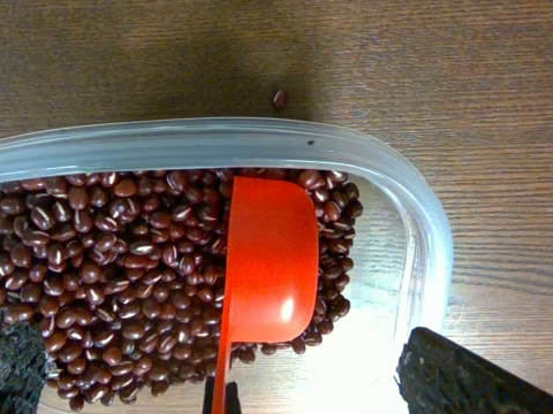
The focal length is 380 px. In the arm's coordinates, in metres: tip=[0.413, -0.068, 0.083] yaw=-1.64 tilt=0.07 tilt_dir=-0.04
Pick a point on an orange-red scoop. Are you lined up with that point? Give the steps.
Orange-red scoop: at (265, 253)
Where the gripper would land: (228, 298)
Error right in the image: about 0.011 m
Error up in the image: about 0.013 m
Image right, in the arm's axes = (cos(yaw), sin(yaw)) = (cos(-1.64), sin(-1.64)) = (-0.069, -0.998)
Image up, in the arm's axes = (-sin(yaw), cos(yaw)) = (0.998, -0.069)
Move = error right * image right + error up * image up = 0.011 * (-0.069, -0.998) + 0.013 * (0.998, -0.069) = (0.012, -0.012) m
Goal = tip + move = (0.413, -0.068) + (0.012, -0.012) = (0.425, -0.080) m
Distance to move = sqrt(0.012^2 + (-0.012)^2) = 0.017 m
Lined up (within 0.02 m)? 0.017 < 0.02, so yes
